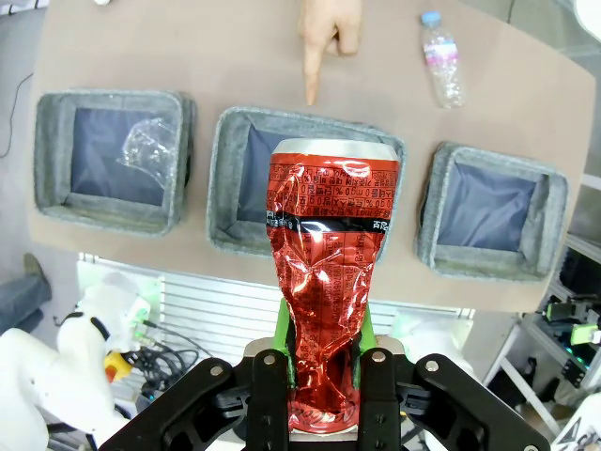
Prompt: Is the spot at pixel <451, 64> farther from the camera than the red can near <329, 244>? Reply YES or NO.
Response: YES

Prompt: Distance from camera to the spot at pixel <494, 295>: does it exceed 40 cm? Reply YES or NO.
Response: YES

